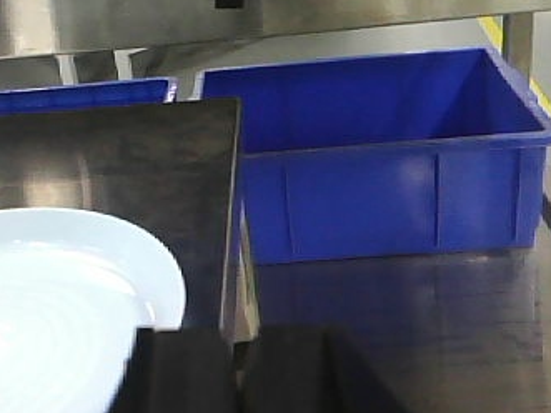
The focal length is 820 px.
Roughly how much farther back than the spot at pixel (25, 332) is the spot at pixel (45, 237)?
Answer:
5.6 cm
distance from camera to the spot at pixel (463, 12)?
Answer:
51.6 cm
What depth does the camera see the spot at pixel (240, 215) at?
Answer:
45.2 cm
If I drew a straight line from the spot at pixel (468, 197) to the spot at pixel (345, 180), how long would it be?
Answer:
16.2 cm
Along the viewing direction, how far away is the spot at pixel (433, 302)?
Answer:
104.4 cm
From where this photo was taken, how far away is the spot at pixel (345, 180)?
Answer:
107.2 cm
